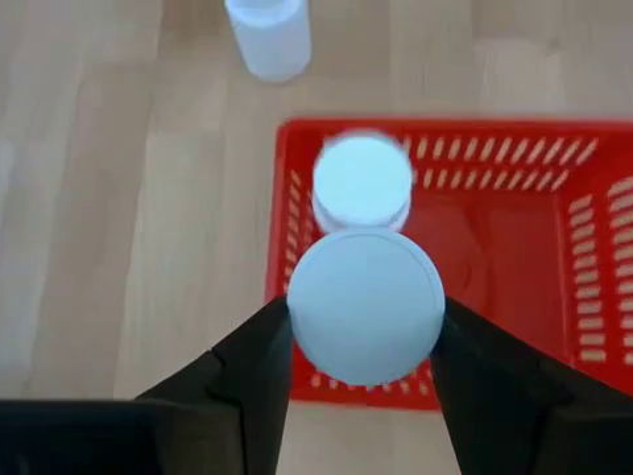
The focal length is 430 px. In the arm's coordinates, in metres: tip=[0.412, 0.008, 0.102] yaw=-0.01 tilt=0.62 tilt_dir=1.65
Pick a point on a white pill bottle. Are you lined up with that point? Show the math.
White pill bottle: at (365, 306)
Going straight down, the gripper lands at: (346, 315)
Gap right in the picture ≈ 0.004 m
Gap up in the picture ≈ 0.000 m
Picture right, in the arm's axes = (cos(yaw), sin(yaw)) = (cos(-0.01), sin(-0.01)) = (1.000, -0.010)
Picture up, in the arm's axes = (-sin(yaw), cos(yaw)) = (0.010, 1.000)
Move = gap right × picture right + gap up × picture up = 0.004 × (1.000, -0.010) + 0.000 × (0.010, 1.000) = (0.004, 0.000) m
New position = tip + move = (0.412, 0.008) + (0.004, 0.000) = (0.416, 0.008) m
Length of the move = √(0.004² + 0.000²) = 0.004 m
Lined up (within 0.02 m)? 0.004 < 0.02, so yes
